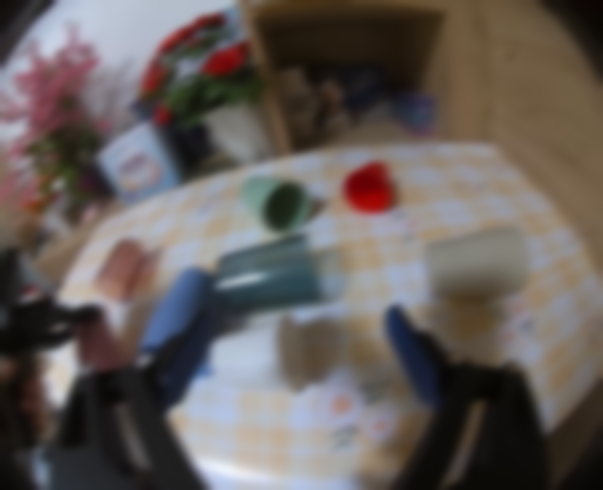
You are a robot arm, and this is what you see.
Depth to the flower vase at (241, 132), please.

0.465 metres

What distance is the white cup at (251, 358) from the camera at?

0.150 metres

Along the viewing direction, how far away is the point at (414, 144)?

0.448 metres

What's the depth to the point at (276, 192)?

0.335 metres

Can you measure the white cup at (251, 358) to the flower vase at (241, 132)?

0.473 metres

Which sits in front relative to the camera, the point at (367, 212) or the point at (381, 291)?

The point at (381, 291)

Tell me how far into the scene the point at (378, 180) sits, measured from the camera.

0.308 metres

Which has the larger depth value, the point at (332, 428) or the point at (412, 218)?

The point at (412, 218)

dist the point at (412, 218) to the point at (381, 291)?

0.128 metres

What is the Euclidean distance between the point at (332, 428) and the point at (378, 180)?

0.305 metres

